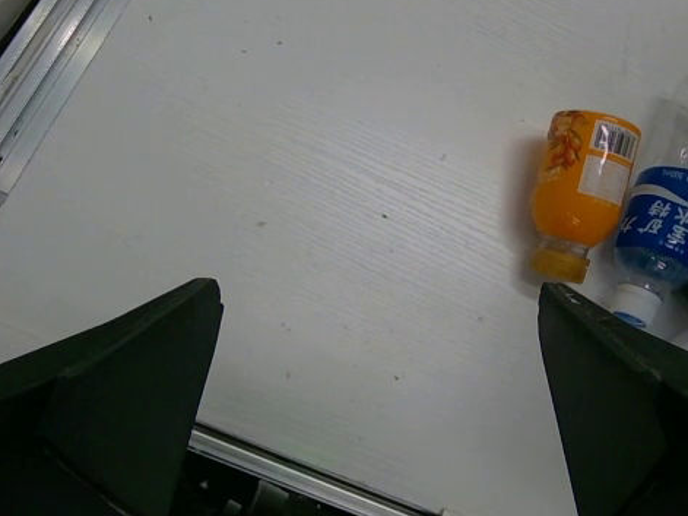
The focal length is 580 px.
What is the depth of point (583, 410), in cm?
11.3
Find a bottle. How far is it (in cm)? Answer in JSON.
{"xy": [585, 173], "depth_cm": 38.9}
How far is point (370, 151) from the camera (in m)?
0.425
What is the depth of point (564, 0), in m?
0.488
